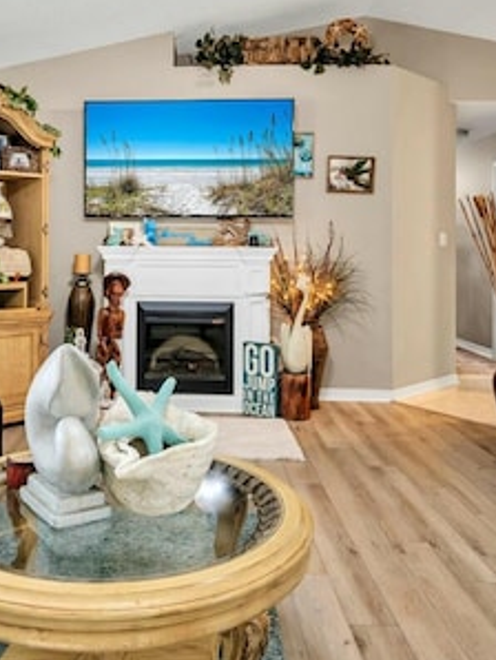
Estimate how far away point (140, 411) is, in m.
1.463
